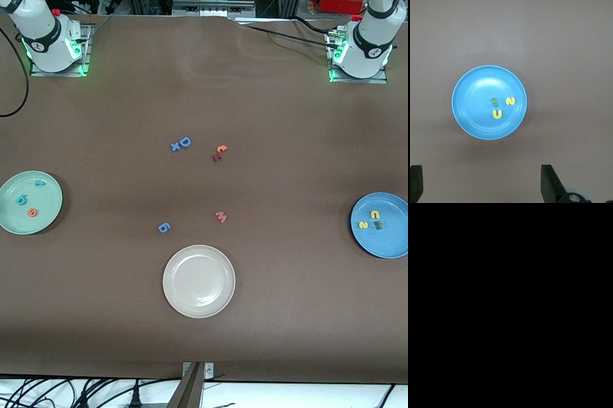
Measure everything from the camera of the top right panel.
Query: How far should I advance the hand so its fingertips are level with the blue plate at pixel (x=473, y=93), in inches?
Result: 15 inches
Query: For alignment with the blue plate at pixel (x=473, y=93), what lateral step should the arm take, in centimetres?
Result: left: 5 centimetres
